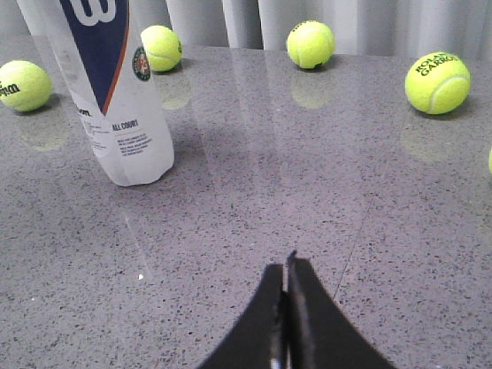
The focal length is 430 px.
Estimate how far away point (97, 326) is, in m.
0.29
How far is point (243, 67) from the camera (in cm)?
65.7
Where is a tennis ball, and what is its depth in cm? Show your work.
Pixel: (437, 80)
Edge pixels: (438, 52), (438, 113)
Span in the image = 113 - 52 = 61 px
Actual span ≈ 6.2 cm
Distance = focal length × actual span / span in the image = 430 × 6.2 / 61 = 43.7 cm
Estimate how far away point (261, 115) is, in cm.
52.0
